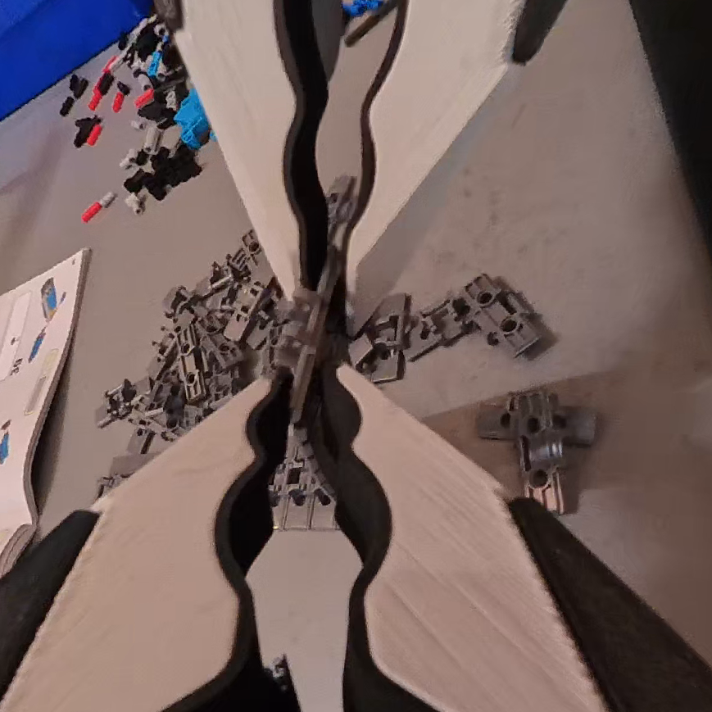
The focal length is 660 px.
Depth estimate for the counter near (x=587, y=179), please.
25.8 centimetres
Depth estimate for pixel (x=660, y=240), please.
23.1 centimetres
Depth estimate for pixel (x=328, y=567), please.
22.8 centimetres
